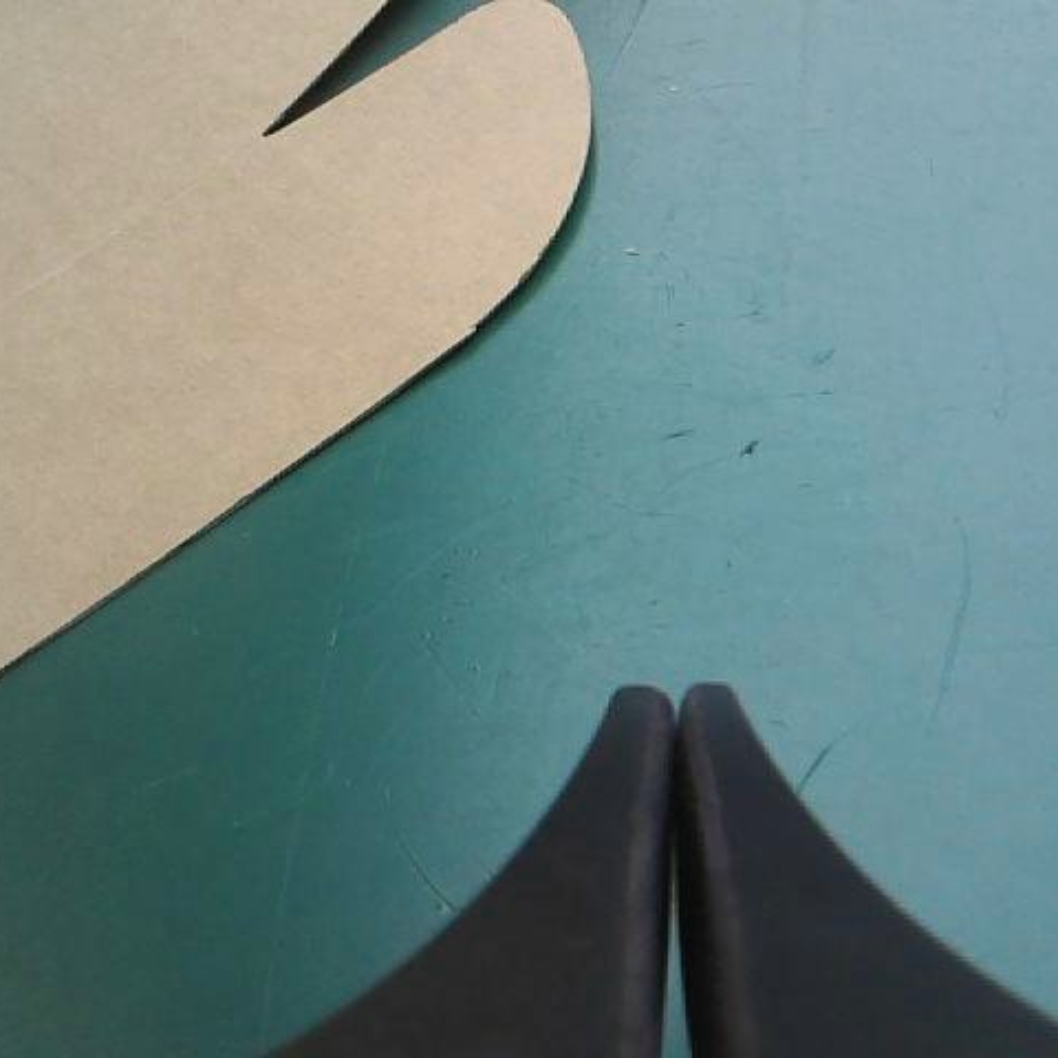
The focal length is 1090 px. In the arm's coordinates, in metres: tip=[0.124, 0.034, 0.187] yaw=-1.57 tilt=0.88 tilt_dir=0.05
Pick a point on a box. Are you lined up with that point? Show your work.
Box: pixel (219, 289)
Spot straight below the gripper: (688, 910)
Error right in the image ≈ -0.128 m
Error up in the image ≈ 0.158 m
Image right, in the arm's axes = (cos(yaw), sin(yaw)) = (cos(-1.57), sin(-1.57)) = (0.001, -1.000)
Image up, in the arm's axes = (-sin(yaw), cos(yaw)) = (1.000, 0.001)
Move = error right × image right + error up × image up = -0.128 × (0.001, -1.000) + 0.158 × (1.000, 0.001) = (0.158, 0.128) m
Target = tip + move = (0.124, 0.034) + (0.158, 0.128) = (0.282, 0.162) m
Distance to move = √(0.158² + 0.128²) = 0.203 m
Lined up (within 0.02 m)? 0.203 ≥ 0.02, so no
